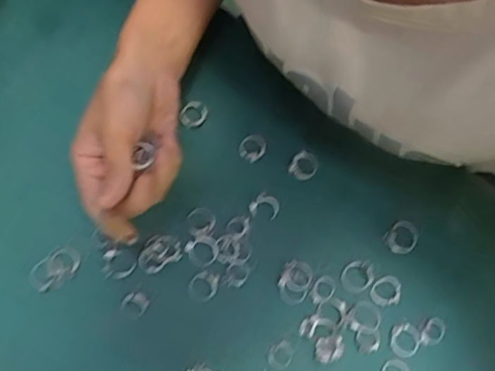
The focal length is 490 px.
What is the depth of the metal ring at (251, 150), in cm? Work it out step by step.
Edge pixels: (252, 134), (252, 163)
True size ≈ 2.5 cm
Size in the image = 163 - 134 = 29 px
Depth = focal length · true size / size in the image = 490 · 2.5 / 29 = 42.2 cm
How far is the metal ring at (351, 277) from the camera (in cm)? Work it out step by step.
Edge pixels: (340, 277), (374, 277)
True size ≈ 2.7 cm
Size in the image = 374 - 340 = 34 px
Depth = focal length · true size / size in the image = 490 · 2.7 / 34 = 38.9 cm
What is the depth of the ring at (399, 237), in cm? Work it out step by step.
Edge pixels: (414, 225), (391, 251)
True size ≈ 2.8 cm
Size in the image = √((414 - 391)² + (251 - 225)²) = 35 px
Depth = focal length · true size / size in the image = 490 · 2.8 / 35 = 39.2 cm
